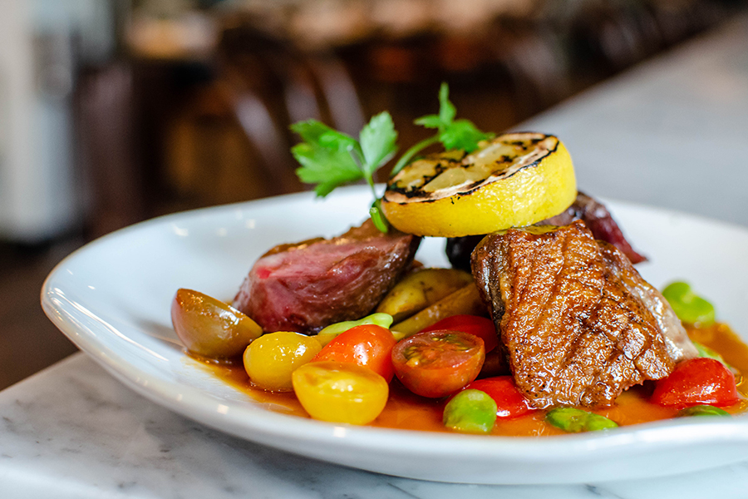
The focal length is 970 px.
[INFO] depth reading for the parsley sprig: 13.6 inches
[INFO] the seared meat slice near (572,315) width: 1.9 inches
[INFO] the potato wedge near (443,311) depth from viewpoint: 12.6 inches
[INFO] the yellow cherry tomato near (340,392) length: 1.0 inches
[INFO] the red cherry tomato near (438,362) width, estimated: 1.0 inches
[INFO] the yellow cherry tomato near (340,392) observed depth: 9.9 inches
